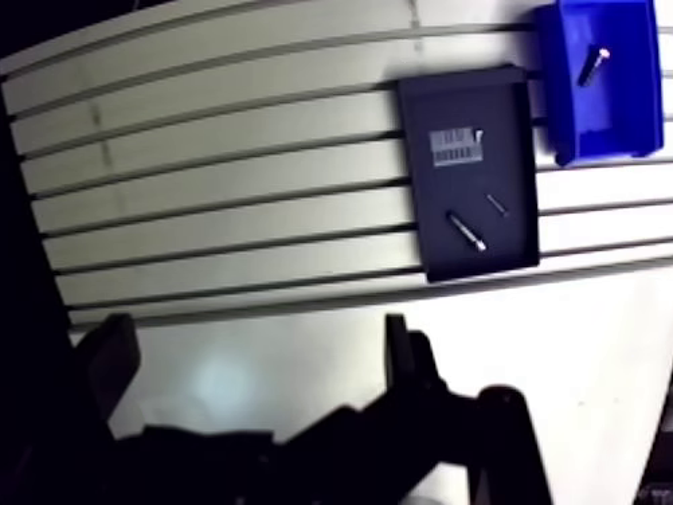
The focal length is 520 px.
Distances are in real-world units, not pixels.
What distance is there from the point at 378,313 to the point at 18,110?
1.585 ft

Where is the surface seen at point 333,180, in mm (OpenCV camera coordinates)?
(-3, -73, 524)

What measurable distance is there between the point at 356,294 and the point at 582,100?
32.7 centimetres

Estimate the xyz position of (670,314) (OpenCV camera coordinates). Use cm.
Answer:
(42.8, 7.8, 55.4)

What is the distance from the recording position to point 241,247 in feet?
1.85

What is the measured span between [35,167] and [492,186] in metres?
0.52

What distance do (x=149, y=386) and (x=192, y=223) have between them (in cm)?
23.1

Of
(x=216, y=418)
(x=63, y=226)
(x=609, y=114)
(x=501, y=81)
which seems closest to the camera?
(x=501, y=81)

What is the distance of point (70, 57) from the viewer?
19.16 inches

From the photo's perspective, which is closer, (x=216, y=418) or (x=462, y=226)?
(x=462, y=226)

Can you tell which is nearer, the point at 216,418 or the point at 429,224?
the point at 429,224

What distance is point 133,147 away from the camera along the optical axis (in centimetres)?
51.7

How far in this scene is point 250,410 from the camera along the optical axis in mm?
625

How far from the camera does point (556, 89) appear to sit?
0.44 m

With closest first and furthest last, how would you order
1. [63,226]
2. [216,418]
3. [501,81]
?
[501,81], [63,226], [216,418]

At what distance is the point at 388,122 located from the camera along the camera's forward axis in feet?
1.64

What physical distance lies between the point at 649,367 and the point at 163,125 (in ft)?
2.20

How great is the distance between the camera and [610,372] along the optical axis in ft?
1.93

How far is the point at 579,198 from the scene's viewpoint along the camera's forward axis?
51.9 cm

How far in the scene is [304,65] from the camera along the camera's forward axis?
0.48 meters

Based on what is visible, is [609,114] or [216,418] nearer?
[609,114]

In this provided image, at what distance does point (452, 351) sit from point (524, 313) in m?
0.10

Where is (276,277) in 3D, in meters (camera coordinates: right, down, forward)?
(-0.066, 0.027, 0.565)
